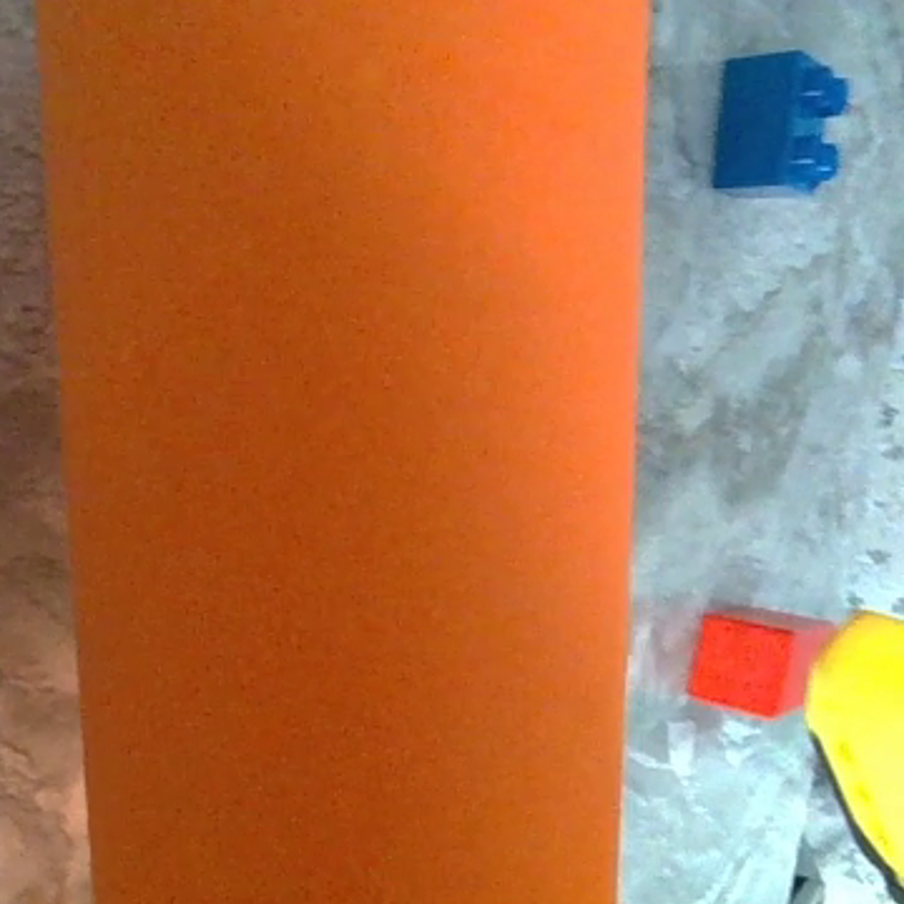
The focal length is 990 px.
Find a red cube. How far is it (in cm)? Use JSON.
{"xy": [752, 664], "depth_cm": 32.1}
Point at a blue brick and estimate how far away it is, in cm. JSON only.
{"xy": [779, 119], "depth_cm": 25.0}
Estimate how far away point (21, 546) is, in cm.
12.1
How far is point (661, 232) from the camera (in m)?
0.245
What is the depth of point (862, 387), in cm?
44.4
